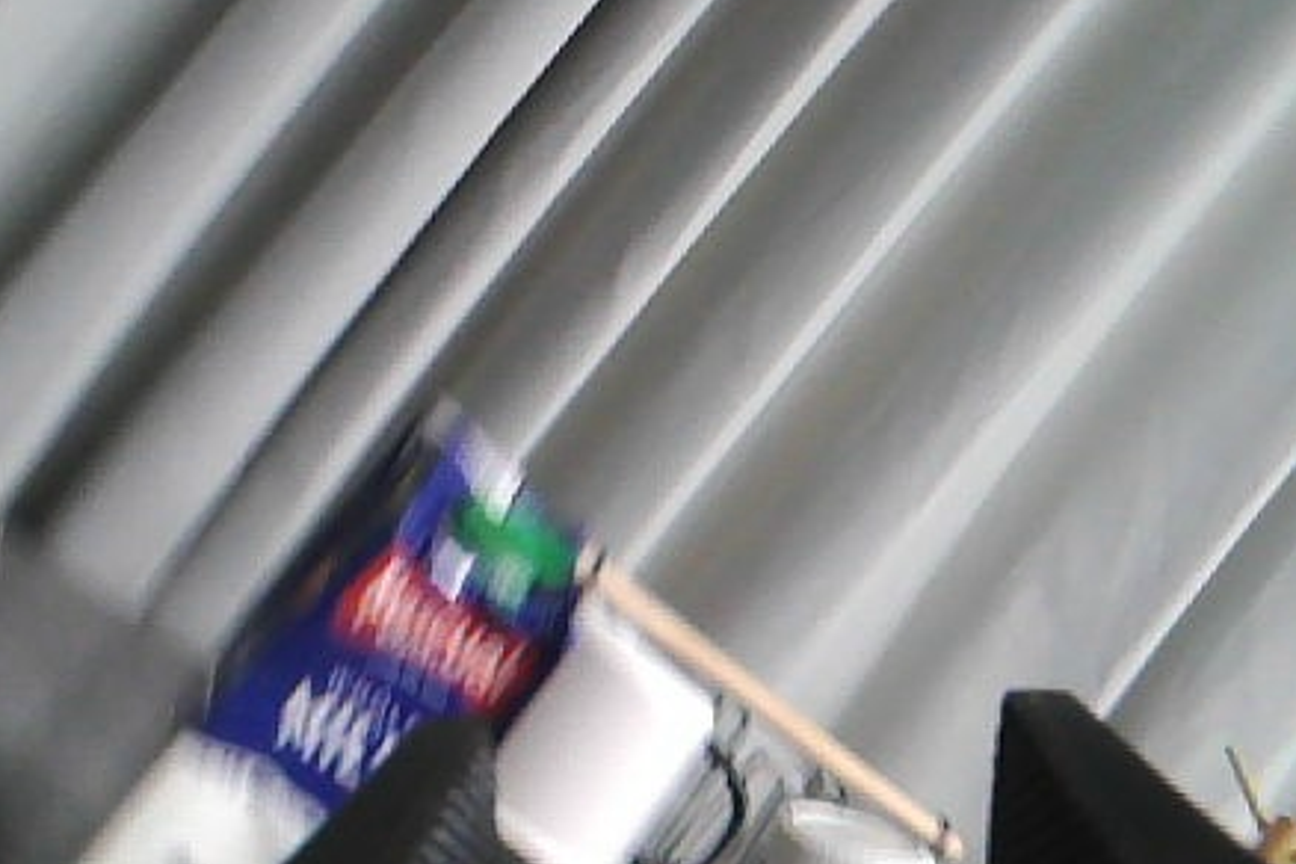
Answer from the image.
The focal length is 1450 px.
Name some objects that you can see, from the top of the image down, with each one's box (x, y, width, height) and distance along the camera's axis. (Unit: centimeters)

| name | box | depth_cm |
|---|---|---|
| blue snack bag | [198, 420, 382, 391] | 37.5 |
| wooden stick | [583, 556, 382, 305] | 67.8 |

